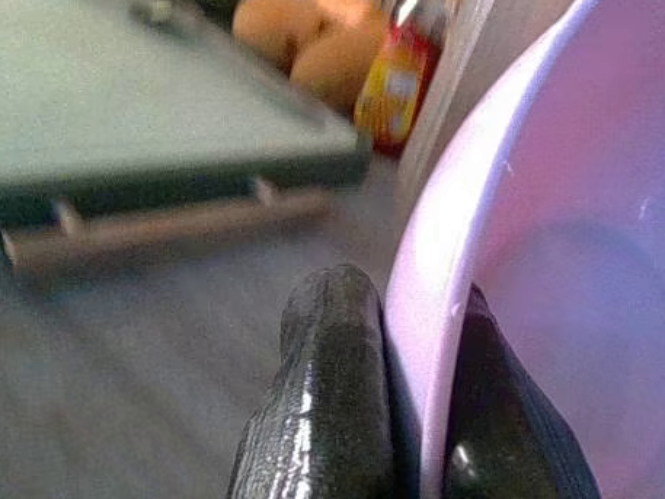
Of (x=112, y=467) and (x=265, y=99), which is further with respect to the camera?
(x=265, y=99)

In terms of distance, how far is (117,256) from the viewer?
20.6 cm

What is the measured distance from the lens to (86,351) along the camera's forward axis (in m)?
0.173

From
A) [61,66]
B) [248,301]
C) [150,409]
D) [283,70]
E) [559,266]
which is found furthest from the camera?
[283,70]

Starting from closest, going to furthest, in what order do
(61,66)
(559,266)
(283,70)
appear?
(559,266), (61,66), (283,70)

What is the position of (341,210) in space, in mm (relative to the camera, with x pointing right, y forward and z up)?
(4, 286, 19)

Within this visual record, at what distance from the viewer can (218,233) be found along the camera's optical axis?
0.230 meters

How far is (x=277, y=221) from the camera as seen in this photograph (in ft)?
0.816

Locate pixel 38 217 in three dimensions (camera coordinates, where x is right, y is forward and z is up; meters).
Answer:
(-0.102, 0.207, 0.011)

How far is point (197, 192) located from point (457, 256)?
0.199 metres

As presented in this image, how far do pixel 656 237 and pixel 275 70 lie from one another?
0.294 meters

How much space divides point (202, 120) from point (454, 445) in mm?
246

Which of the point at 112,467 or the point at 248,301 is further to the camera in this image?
the point at 248,301

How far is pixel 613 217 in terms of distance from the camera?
12.9cm

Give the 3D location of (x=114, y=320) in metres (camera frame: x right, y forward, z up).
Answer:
(-0.068, 0.185, -0.022)

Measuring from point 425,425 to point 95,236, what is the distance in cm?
15.9

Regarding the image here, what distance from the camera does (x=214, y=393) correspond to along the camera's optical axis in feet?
0.571

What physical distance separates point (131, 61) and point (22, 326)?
0.608 ft

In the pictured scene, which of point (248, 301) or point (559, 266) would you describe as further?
point (248, 301)

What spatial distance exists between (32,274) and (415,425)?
0.545 ft

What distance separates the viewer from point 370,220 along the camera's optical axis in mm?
286

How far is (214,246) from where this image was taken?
23.0 cm

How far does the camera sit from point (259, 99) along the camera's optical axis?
1.055ft
